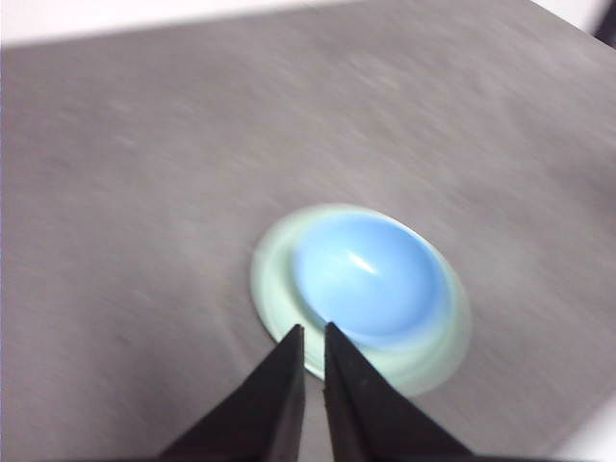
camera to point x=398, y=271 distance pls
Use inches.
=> 17.8 in
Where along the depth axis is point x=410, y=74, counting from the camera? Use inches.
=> 29.1 in
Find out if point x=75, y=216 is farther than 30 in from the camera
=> no
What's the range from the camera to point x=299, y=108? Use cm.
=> 64.3 cm
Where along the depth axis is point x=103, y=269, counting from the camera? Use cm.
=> 42.9 cm
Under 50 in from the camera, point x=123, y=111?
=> yes
